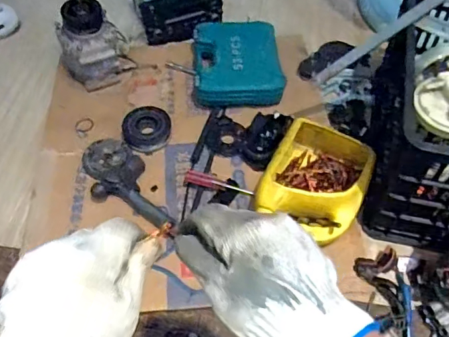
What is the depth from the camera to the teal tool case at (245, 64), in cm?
110.6
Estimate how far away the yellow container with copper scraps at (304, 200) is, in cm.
86.7
